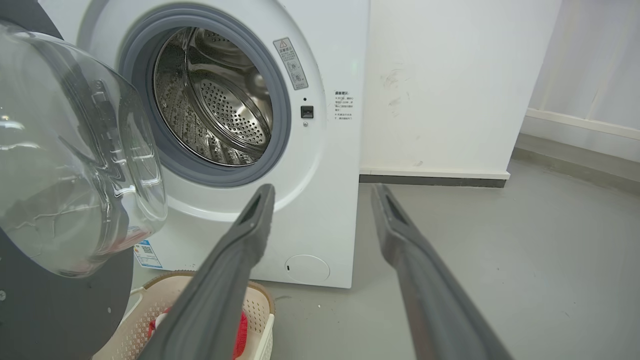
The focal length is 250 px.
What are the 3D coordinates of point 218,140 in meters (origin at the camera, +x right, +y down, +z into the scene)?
(-0.345, -0.130, 0.862)

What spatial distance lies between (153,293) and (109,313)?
0.225 m

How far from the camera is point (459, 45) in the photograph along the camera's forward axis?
857mm

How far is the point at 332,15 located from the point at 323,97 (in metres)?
0.118

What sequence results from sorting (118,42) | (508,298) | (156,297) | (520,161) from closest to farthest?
(118,42)
(156,297)
(508,298)
(520,161)

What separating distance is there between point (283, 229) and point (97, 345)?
0.346 m

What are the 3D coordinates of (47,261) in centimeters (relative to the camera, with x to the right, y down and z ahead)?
(-27.2, 8.5, 23.7)

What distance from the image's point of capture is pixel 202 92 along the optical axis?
33.00 inches

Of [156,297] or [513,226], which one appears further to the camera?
[513,226]

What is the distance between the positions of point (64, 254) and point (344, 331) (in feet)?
1.788

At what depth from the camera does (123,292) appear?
0.354 meters

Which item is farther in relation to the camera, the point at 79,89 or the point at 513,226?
the point at 513,226

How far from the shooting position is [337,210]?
518 mm

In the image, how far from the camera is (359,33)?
358mm

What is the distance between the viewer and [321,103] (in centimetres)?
42.5

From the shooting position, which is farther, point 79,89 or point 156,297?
point 156,297

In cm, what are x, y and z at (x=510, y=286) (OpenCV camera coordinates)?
(53.1, 30.1, 66.0)

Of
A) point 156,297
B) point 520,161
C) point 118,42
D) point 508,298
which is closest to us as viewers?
point 118,42

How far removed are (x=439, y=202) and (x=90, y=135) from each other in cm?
106.6

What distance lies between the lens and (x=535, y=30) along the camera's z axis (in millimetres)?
806

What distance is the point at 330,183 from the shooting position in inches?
19.16

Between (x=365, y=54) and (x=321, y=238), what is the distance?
38.1 cm

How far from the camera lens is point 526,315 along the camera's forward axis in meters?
0.590
